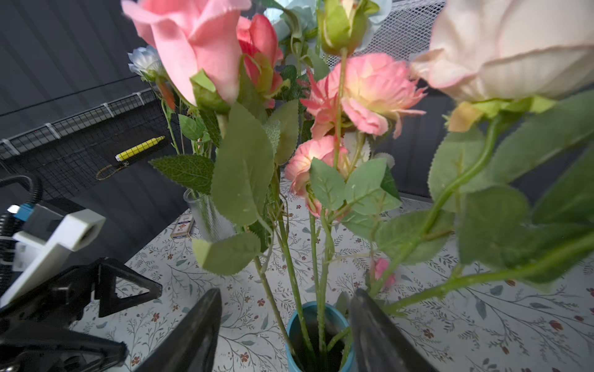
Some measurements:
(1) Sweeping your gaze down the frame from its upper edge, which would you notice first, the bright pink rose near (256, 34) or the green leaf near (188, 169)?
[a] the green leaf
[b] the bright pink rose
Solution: [b] the bright pink rose
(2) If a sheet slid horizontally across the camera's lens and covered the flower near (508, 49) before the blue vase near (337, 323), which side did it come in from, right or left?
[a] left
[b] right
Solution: [b] right
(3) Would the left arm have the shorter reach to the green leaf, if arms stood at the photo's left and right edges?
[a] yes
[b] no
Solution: [a] yes
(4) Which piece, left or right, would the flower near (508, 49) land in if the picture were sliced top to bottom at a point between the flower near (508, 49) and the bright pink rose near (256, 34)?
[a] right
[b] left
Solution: [a] right
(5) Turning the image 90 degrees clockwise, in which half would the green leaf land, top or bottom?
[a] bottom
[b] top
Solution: [b] top
